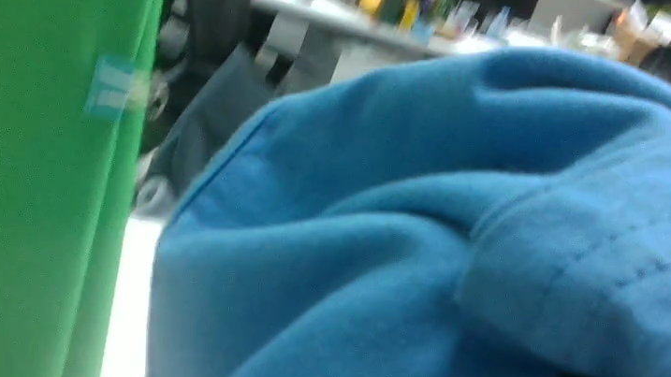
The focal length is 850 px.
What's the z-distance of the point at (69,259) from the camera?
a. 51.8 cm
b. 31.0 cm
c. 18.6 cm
a
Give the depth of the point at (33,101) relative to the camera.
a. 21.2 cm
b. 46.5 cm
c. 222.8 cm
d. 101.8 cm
b
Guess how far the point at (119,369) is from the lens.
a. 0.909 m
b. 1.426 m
a
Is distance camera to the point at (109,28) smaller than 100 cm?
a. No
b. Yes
b
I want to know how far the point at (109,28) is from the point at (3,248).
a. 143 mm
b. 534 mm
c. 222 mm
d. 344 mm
a
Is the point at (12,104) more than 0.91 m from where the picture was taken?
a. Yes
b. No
b
